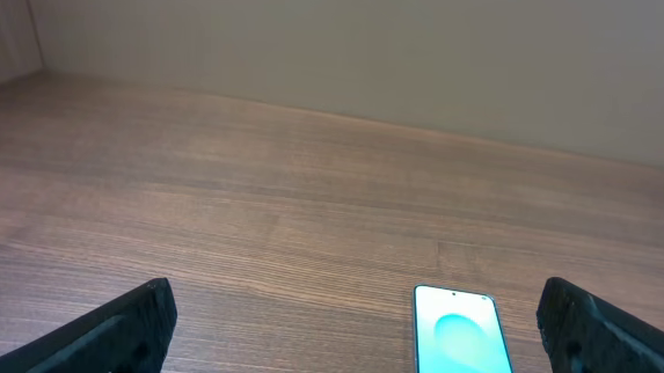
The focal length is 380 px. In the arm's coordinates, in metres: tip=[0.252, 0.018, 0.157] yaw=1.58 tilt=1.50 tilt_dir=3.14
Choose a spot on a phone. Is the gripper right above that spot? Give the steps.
Phone: at (460, 342)
Where the gripper would land: below the picture
Offset right in the picture: about 0.102 m
Offset up in the picture: about 0.109 m
Picture right, in the arm's axes = (cos(yaw), sin(yaw)) = (cos(1.58), sin(1.58)) = (-0.009, 1.000)
Picture up, in the arm's axes = (-sin(yaw), cos(yaw)) = (-1.000, -0.009)
Move = offset right * picture right + offset up * picture up = 0.102 * (-0.009, 1.000) + 0.109 * (-1.000, -0.009) = (-0.110, 0.101) m
New position = tip + move = (0.252, 0.018) + (-0.110, 0.101) = (0.142, 0.119) m
Distance to move = sqrt((-0.110)^2 + 0.101^2) = 0.149 m
Lined up (within 0.02 m)? 0.149 >= 0.02, so no
